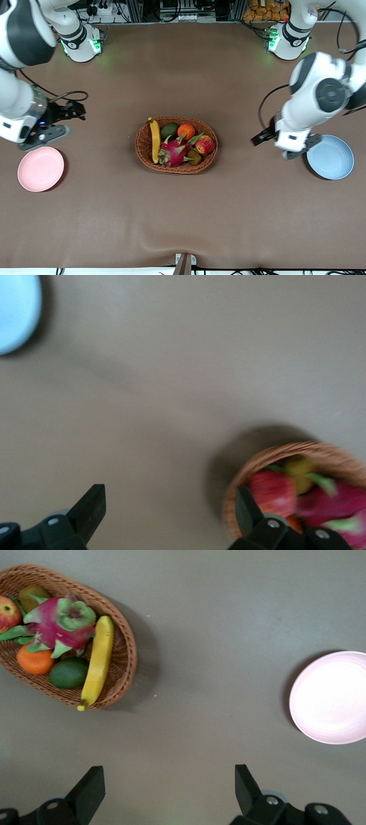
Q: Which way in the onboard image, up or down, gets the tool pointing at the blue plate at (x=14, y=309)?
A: I'd say up.
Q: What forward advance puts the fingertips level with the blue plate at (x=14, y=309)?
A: It's 190 millimetres.
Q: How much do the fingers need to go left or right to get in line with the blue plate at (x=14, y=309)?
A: Roughly 250 millimetres to the left.
